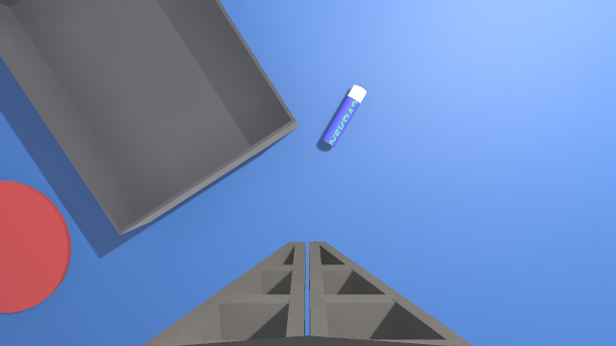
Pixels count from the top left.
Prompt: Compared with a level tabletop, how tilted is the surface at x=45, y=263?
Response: 0 degrees

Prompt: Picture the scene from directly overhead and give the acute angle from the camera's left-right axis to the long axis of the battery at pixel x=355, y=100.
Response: 60 degrees

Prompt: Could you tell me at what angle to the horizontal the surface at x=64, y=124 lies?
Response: 90 degrees

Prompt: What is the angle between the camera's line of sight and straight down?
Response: 3 degrees

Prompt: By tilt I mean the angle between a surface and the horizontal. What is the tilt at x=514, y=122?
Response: 0 degrees

